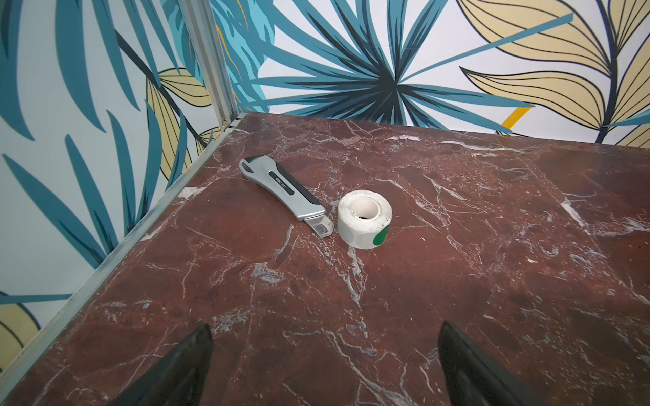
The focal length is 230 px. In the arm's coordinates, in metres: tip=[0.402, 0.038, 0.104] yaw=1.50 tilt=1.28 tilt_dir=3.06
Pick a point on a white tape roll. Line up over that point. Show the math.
White tape roll: at (365, 218)
Going straight down, the gripper lands at: (319, 385)
Error right in the image ≈ 0.047 m
Error up in the image ≈ 0.129 m
Image right, in the arm's axes = (cos(yaw), sin(yaw)) = (cos(1.50), sin(1.50)) = (0.071, 0.997)
Image up, in the arm's axes = (-sin(yaw), cos(yaw)) = (-0.997, 0.071)
Move = error right × image right + error up × image up = 0.047 × (0.071, 0.997) + 0.129 × (-0.997, 0.071) = (-0.125, 0.056) m
Target = tip + move = (0.402, 0.038) + (-0.125, 0.056) = (0.277, 0.094) m
Length of the move = √((-0.125)² + 0.056²) = 0.137 m
Already lined up (within 0.02 m)? 0.137 ≥ 0.02, so no
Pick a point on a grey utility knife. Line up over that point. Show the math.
Grey utility knife: at (284, 191)
Going straight down, the gripper lands at: (319, 385)
Error right in the image ≈ -0.041 m
Error up in the image ≈ 0.167 m
Image right, in the arm's axes = (cos(yaw), sin(yaw)) = (cos(1.50), sin(1.50)) = (0.071, 0.997)
Image up, in the arm's axes = (-sin(yaw), cos(yaw)) = (-0.997, 0.071)
Move = error right × image right + error up × image up = -0.041 × (0.071, 0.997) + 0.167 × (-0.997, 0.071) = (-0.169, -0.029) m
Target = tip + move = (0.402, 0.038) + (-0.169, -0.029) = (0.233, 0.009) m
Length of the move = √((-0.169)² + (-0.029)²) = 0.171 m
Already lined up (within 0.02 m)? 0.171 ≥ 0.02, so no
